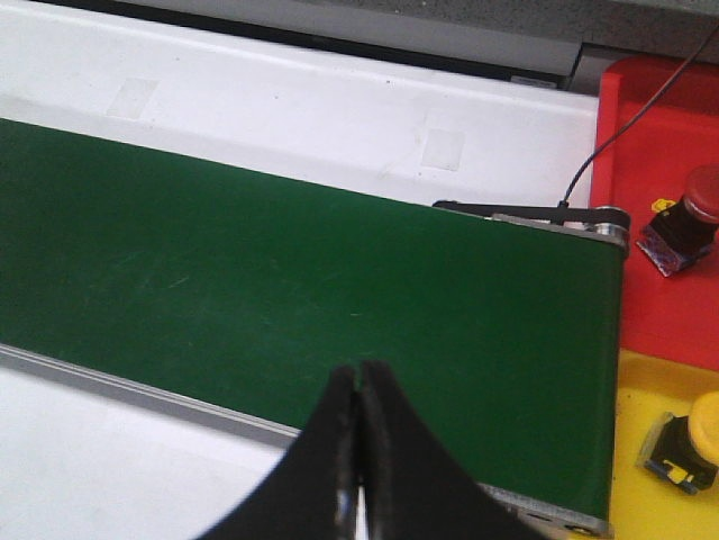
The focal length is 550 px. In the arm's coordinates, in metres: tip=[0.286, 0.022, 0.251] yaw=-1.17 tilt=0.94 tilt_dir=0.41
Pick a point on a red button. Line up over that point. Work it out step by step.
Red button: pixel (702, 180)
Where the gripper would land: (377, 524)
Offset right in the picture: about 0.201 m
Offset up in the picture: about 0.181 m
Picture right, in the arm's axes = (cos(yaw), sin(yaw)) = (cos(-1.17), sin(-1.17)) = (0.390, -0.921)
Picture up, in the arm's axes = (-sin(yaw), cos(yaw)) = (0.921, 0.390)
Move = offset right * picture right + offset up * picture up = 0.201 * (0.390, -0.921) + 0.181 * (0.921, 0.390) = (0.245, -0.115) m
Target = tip + move = (0.286, 0.022) + (0.245, -0.115) = (0.531, -0.093) m
Distance to move = sqrt(0.245^2 + (-0.115)^2) = 0.271 m
Lined up to begin with (within 0.02 m)? 0.271 >= 0.02, so no
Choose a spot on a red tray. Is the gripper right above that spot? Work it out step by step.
Red tray: pixel (670, 320)
Where the gripper would land: (377, 524)
Offset right in the picture: about 0.197 m
Offset up in the picture: about 0.127 m
Picture right, in the arm's axes = (cos(yaw), sin(yaw)) = (cos(-1.17), sin(-1.17)) = (0.390, -0.921)
Picture up, in the arm's axes = (-sin(yaw), cos(yaw)) = (0.921, 0.390)
Move = offset right * picture right + offset up * picture up = 0.197 * (0.390, -0.921) + 0.127 * (0.921, 0.390) = (0.194, -0.132) m
Target = tip + move = (0.286, 0.022) + (0.194, -0.132) = (0.480, -0.110) m
Distance to move = sqrt(0.194^2 + (-0.132)^2) = 0.235 m
Lined up (within 0.02 m)? 0.235 >= 0.02, so no
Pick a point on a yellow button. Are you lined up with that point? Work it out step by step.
Yellow button: pixel (704, 410)
Where the gripper would land: (377, 524)
Offset right in the picture: about 0.158 m
Offset up in the picture: about 0.046 m
Picture right, in the arm's axes = (cos(yaw), sin(yaw)) = (cos(-1.17), sin(-1.17)) = (0.390, -0.921)
Picture up, in the arm's axes = (-sin(yaw), cos(yaw)) = (0.921, 0.390)
Move = offset right * picture right + offset up * picture up = 0.158 * (0.390, -0.921) + 0.046 * (0.921, 0.390) = (0.104, -0.128) m
Target = tip + move = (0.286, 0.022) + (0.104, -0.128) = (0.390, -0.106) m
Distance to move = sqrt(0.104^2 + (-0.128)^2) = 0.165 m
Lined up (within 0.02 m)? 0.165 >= 0.02, so no
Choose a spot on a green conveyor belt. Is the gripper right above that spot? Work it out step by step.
Green conveyor belt: pixel (203, 280)
Where the gripper would land: (377, 524)
Offset right in the picture: about -0.095 m
Offset up in the picture: about 0.128 m
Picture right, in the arm's axes = (cos(yaw), sin(yaw)) = (cos(-1.17), sin(-1.17)) = (0.390, -0.921)
Picture up, in the arm's axes = (-sin(yaw), cos(yaw)) = (0.921, 0.390)
Move = offset right * picture right + offset up * picture up = -0.095 * (0.390, -0.921) + 0.128 * (0.921, 0.390) = (0.081, 0.137) m
Target = tip + move = (0.286, 0.022) + (0.081, 0.137) = (0.367, 0.159) m
Distance to move = sqrt(0.081^2 + 0.137^2) = 0.159 m
Lined up (within 0.02 m)? 0.159 >= 0.02, so no
